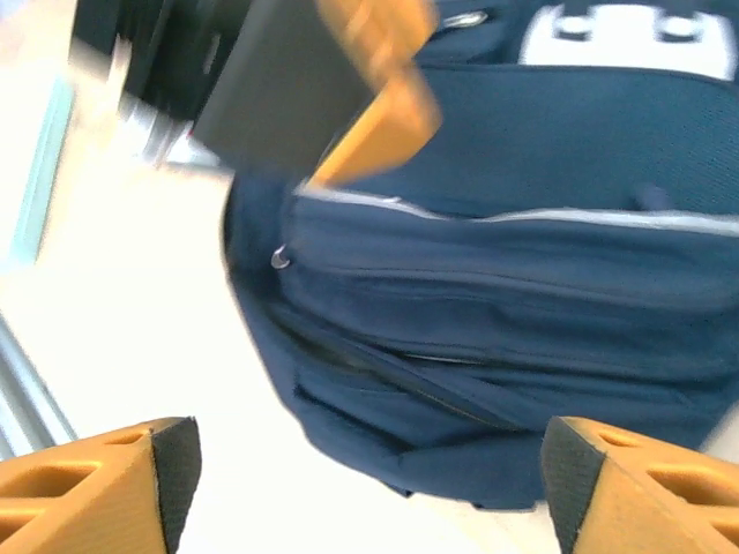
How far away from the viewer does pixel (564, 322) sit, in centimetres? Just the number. 21.6
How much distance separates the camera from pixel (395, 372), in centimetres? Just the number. 21.1
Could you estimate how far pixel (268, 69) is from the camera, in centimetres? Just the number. 10.8
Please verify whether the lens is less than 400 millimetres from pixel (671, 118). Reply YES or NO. YES.
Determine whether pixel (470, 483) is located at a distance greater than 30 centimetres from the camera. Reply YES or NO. NO.
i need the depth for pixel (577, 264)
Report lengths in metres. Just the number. 0.209
